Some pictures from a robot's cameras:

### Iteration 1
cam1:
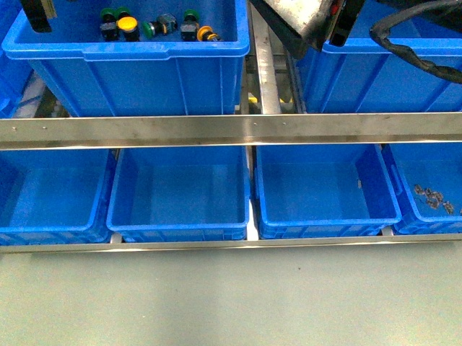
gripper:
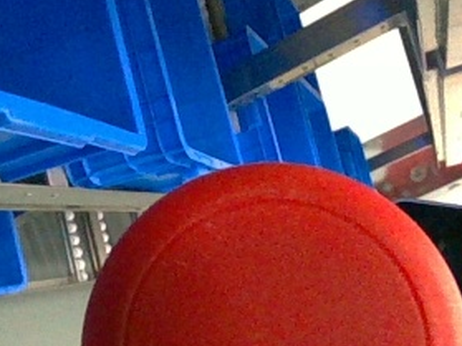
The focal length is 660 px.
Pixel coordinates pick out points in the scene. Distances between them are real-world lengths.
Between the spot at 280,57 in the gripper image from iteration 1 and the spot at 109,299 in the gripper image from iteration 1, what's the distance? around 99.5 centimetres

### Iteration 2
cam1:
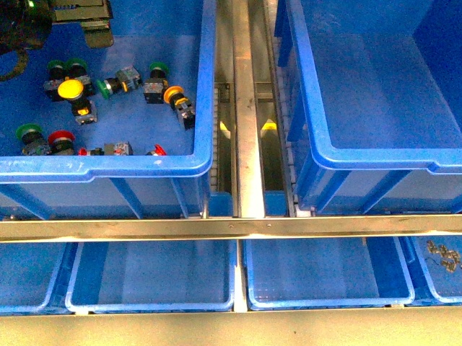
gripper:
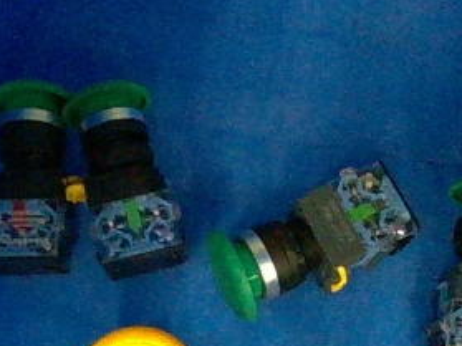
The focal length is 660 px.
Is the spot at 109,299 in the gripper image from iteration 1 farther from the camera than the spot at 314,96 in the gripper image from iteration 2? no
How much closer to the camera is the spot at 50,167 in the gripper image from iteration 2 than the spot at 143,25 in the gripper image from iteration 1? 49.4 centimetres
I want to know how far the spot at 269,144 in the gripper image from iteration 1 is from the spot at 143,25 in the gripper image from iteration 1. around 55.5 centimetres
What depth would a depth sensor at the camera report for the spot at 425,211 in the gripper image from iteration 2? around 29.4 centimetres
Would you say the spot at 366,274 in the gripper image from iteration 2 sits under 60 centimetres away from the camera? yes
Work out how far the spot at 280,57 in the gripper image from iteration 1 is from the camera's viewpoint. around 103.8 centimetres
